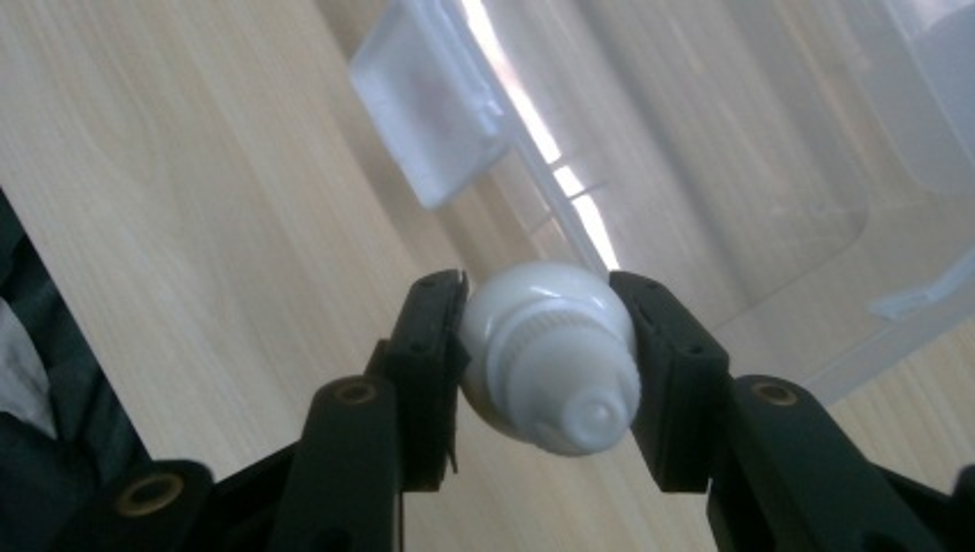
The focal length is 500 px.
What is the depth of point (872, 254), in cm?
27.5
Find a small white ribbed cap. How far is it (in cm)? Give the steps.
Location: (553, 350)
Opposite edges: (507, 323), (620, 436)
Size in the image = √((620 − 507)² + (436 − 323)²) = 160 px
Physical size ≈ 2.4 cm
Distance from the camera = focal length × physical size ÷ size in the image = 500 × 2.4 ÷ 160 = 7.5 cm
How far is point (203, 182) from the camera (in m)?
0.247
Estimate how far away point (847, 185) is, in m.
0.274
